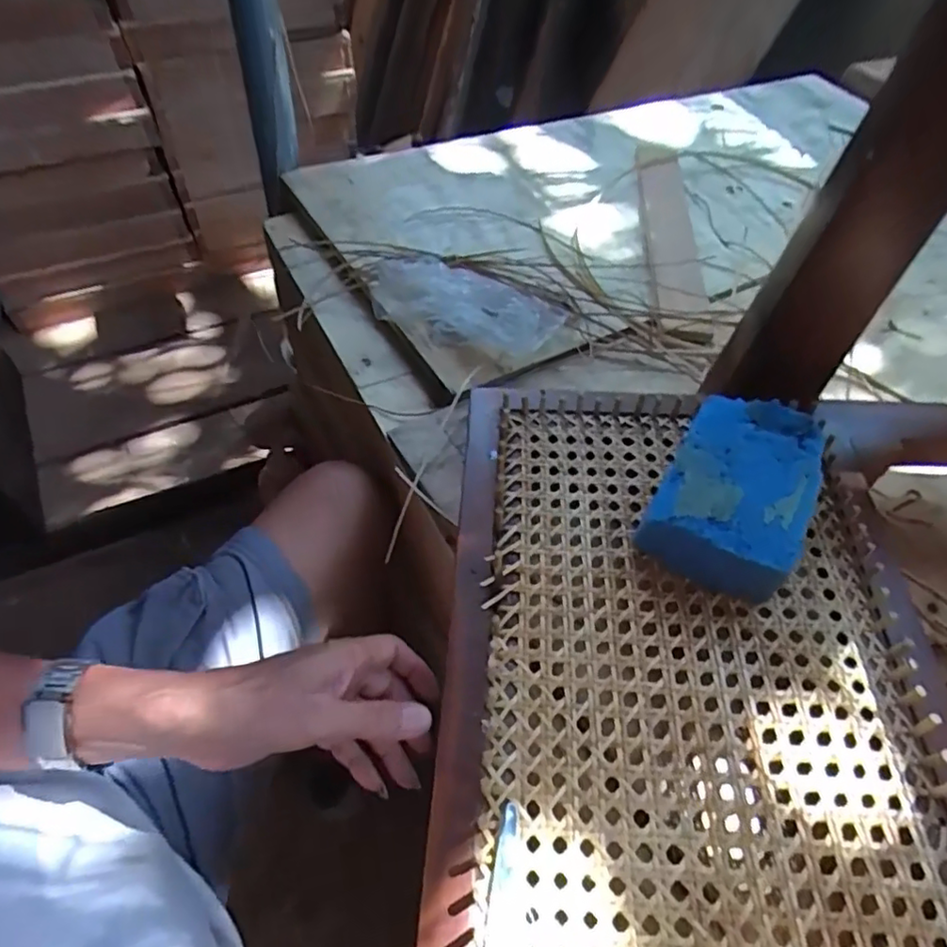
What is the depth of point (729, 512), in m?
0.390
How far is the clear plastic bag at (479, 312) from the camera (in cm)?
58.1
